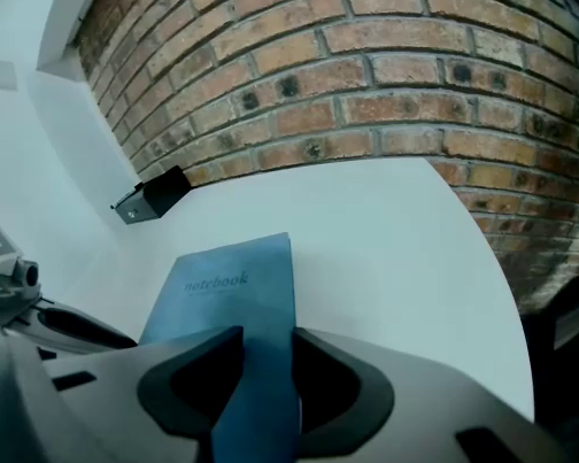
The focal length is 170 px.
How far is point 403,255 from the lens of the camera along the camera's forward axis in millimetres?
133

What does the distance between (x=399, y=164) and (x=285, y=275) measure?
0.267m

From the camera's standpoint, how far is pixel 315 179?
0.924 feet

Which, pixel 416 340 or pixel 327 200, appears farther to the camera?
pixel 327 200

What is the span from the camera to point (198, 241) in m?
0.230

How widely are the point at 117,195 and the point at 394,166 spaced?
2.489 ft

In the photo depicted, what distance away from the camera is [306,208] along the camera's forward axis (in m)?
0.222

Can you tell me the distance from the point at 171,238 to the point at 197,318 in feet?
0.668

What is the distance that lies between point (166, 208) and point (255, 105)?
0.323m

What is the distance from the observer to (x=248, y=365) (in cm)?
9.5

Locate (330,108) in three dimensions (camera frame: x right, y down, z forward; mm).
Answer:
(73, -211, 269)

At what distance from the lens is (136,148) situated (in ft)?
1.338

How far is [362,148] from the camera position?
29.9cm

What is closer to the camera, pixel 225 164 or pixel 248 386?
pixel 248 386

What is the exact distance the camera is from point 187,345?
0.206 feet

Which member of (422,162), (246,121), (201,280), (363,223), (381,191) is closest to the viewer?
(201,280)

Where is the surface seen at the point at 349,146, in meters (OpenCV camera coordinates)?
(0.112, -0.157, 0.303)

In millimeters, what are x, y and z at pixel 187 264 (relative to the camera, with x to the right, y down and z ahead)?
(-105, 34, 160)

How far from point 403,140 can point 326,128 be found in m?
0.138

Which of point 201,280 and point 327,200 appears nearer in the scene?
point 201,280

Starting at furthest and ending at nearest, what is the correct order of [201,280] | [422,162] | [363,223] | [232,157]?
[232,157] → [422,162] → [363,223] → [201,280]

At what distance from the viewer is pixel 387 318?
10.0 cm

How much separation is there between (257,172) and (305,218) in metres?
0.236
